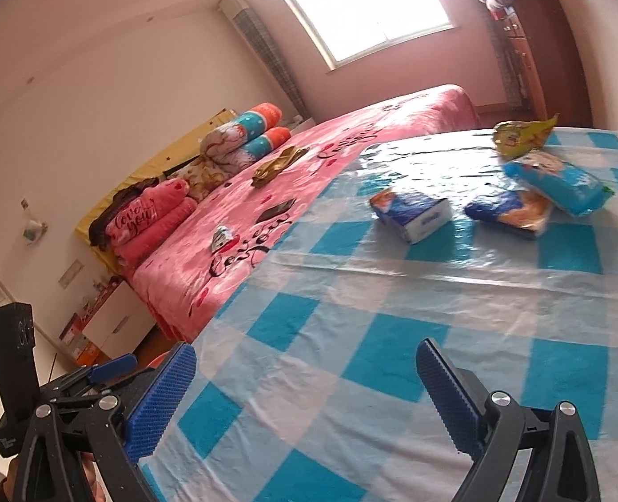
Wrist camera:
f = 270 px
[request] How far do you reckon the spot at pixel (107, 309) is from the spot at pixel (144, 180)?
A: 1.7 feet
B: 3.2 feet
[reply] B
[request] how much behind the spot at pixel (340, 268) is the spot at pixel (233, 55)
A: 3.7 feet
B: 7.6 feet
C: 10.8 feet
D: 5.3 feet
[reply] B
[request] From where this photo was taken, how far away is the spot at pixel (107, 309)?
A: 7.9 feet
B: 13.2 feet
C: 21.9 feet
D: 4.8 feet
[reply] D
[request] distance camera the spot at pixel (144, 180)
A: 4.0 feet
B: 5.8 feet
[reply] B
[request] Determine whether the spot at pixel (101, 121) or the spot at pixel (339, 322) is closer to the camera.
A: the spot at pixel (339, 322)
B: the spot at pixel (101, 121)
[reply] A
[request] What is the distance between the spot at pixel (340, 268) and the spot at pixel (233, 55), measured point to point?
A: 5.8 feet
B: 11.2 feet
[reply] B
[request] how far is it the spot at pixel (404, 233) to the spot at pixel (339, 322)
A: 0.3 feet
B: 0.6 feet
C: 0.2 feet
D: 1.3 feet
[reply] A
